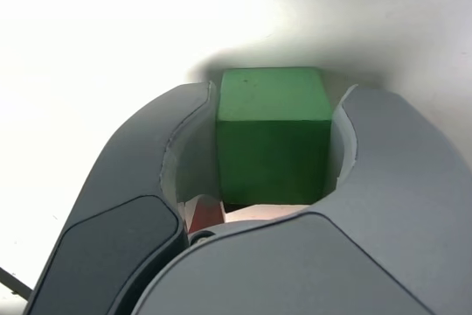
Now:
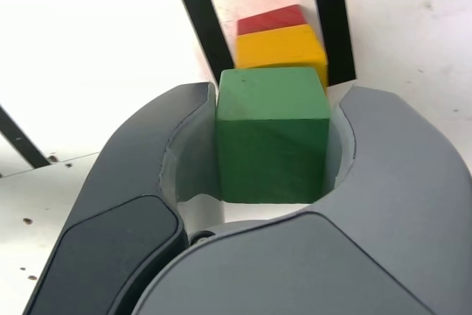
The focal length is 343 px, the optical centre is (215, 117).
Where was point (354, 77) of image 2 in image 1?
hidden
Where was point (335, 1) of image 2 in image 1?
hidden
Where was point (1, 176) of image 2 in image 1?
out of view
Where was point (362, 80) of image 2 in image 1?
hidden
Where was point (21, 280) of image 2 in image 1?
out of view
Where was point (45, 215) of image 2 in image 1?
out of view
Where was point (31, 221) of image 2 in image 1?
out of view
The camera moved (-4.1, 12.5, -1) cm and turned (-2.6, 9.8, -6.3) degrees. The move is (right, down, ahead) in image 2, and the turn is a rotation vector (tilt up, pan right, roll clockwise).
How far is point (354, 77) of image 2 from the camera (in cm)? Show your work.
Same point in image 1: hidden, so can't triangulate
Estimated depth ≈ 24.4 cm
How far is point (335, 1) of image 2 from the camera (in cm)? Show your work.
Same point in image 1: hidden, so can't triangulate
Estimated depth ≈ 21.4 cm
